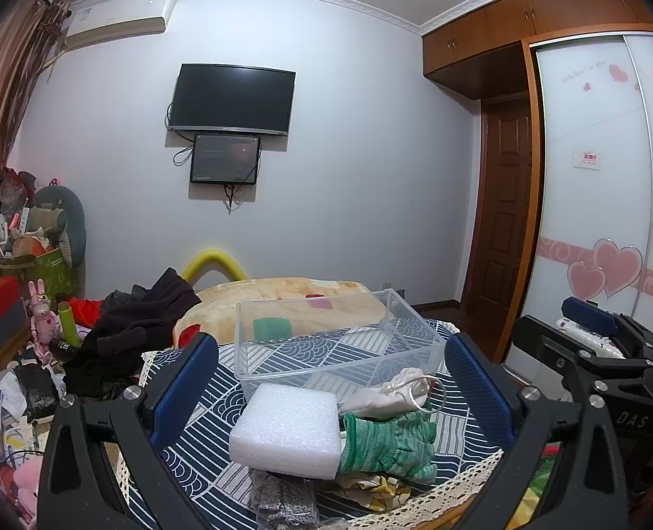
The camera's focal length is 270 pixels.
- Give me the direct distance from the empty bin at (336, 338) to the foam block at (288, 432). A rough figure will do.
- Somewhere around 27 cm.
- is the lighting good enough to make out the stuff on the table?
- Yes, the room is evenly lit and the items on the table are clear.
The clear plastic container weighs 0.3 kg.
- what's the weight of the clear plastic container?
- 0.3 kg
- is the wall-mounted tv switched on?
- No, its screen is dark.
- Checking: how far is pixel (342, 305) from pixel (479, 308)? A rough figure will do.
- Looks like 219 cm.
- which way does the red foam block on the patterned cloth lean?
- The foam block is white, not red.
